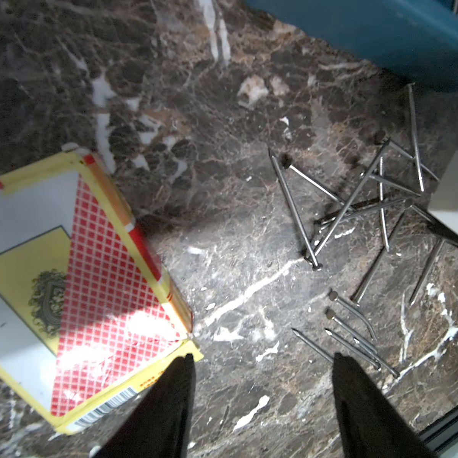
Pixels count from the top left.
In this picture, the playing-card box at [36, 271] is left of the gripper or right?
left
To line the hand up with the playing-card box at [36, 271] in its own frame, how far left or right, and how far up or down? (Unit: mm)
85 millimetres left / 30 millimetres up
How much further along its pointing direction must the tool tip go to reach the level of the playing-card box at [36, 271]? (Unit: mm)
15 millimetres
